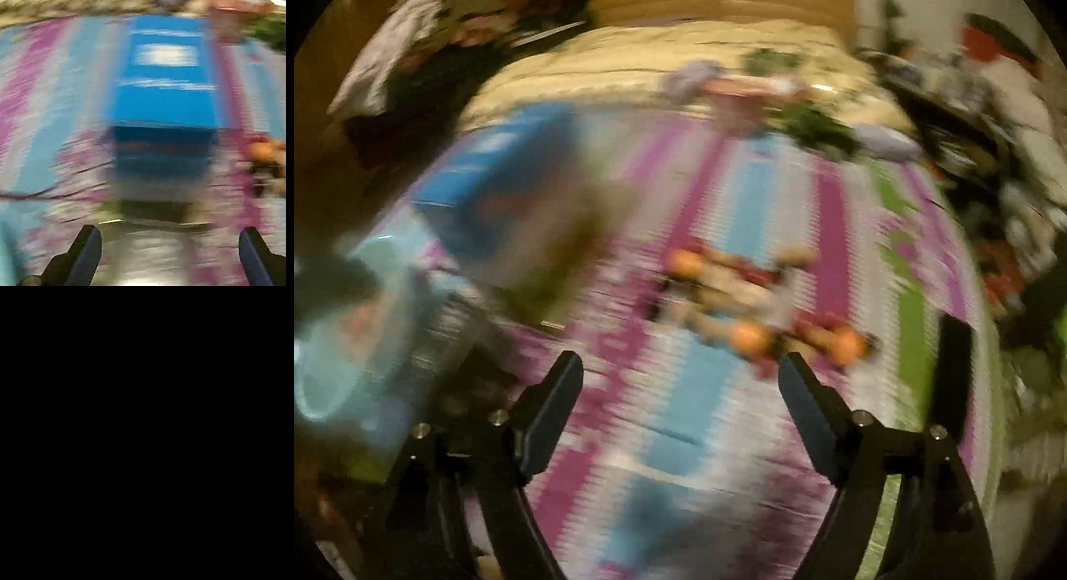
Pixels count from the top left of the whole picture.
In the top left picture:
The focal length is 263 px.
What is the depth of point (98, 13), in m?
0.60
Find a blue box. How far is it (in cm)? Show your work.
Location: (165, 83)
Endpoints: (112, 106), (222, 111)
Size in pixels = √((222 − 112)² + (111 − 106)²) = 110 px
Actual size ≈ 7.4 cm
Distance from the camera = focal length × actual size / size in pixels = 263 × 7.4 / 110 = 17.7 cm
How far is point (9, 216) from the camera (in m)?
0.29
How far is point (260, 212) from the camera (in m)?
0.35
